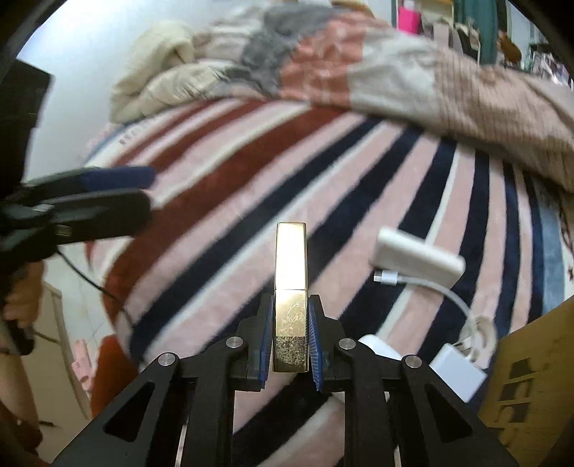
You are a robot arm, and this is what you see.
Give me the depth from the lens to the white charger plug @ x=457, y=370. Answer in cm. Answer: The depth is 10.7 centimetres.
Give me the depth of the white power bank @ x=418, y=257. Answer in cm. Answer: The depth is 15.1 centimetres.
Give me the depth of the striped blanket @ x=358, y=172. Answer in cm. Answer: The depth is 24.8 centimetres.
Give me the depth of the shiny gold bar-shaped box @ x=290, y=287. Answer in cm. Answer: The depth is 11.3 centimetres.
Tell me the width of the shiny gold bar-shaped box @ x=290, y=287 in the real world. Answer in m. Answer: 0.017 metres, roughly.
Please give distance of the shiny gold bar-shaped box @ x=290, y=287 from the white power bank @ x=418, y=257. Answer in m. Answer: 0.108 metres or so.
